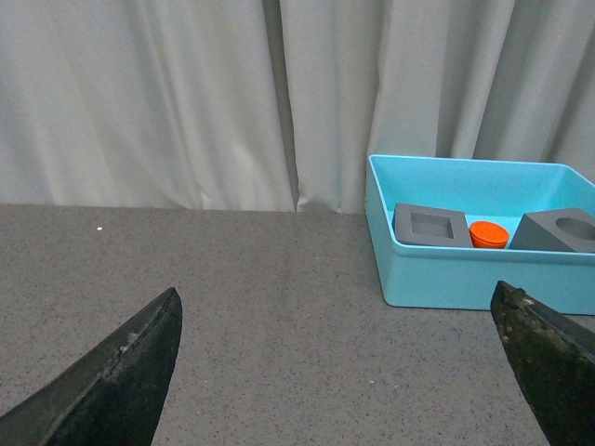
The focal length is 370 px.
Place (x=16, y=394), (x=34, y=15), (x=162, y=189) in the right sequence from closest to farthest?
(x=16, y=394)
(x=34, y=15)
(x=162, y=189)

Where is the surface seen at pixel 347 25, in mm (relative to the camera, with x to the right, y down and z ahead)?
(66, -269, 488)

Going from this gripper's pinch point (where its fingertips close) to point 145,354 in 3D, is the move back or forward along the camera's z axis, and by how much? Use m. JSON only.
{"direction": "back", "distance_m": 0.024}

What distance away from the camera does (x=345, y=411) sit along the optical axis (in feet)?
1.137

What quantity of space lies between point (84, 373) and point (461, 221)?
48.0 centimetres

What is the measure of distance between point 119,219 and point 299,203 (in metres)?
0.297

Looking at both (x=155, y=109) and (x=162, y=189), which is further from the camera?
(x=162, y=189)

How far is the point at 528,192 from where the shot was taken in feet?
2.041

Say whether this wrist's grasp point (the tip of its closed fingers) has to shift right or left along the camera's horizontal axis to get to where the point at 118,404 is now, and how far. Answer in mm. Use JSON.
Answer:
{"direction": "left", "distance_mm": 44}

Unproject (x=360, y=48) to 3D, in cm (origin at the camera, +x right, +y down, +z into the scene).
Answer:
(8.6, -24.8, 50.8)

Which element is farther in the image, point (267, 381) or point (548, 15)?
point (548, 15)

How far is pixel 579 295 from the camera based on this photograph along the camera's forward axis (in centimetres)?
43.2

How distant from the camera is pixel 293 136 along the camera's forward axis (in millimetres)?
561

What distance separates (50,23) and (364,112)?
443 millimetres

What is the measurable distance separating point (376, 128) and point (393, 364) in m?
0.339

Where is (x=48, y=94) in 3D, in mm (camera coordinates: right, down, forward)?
(-360, -195, 532)

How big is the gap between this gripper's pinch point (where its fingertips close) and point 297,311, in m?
0.356

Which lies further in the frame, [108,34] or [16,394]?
[108,34]

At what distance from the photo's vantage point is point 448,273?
416 mm

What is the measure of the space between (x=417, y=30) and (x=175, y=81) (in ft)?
1.093

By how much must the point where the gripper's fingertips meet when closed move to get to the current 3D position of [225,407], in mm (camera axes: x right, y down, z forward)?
(-78, 149, 244)

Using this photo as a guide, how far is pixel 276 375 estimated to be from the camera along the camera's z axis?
1.231 ft

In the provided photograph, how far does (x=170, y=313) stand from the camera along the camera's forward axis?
89mm

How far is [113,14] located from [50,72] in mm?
128

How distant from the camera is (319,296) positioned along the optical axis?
0.471 meters

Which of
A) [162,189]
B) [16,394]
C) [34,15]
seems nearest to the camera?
[16,394]

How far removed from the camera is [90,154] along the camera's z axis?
0.584 meters
